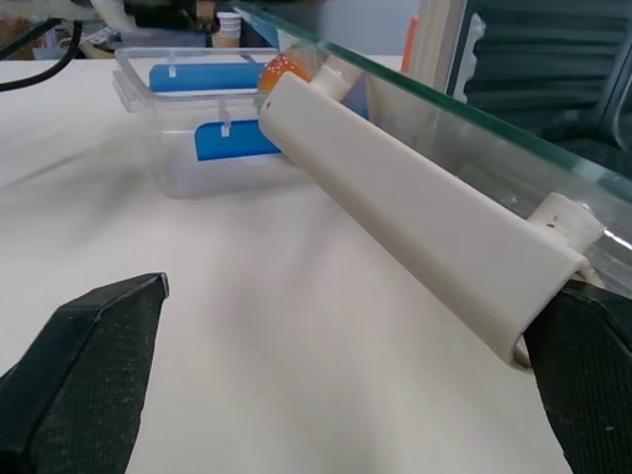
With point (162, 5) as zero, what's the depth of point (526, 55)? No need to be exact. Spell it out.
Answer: eight centimetres
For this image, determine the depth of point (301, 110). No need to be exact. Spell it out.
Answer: fourteen centimetres
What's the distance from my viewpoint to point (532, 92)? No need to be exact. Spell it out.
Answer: thirty-three centimetres
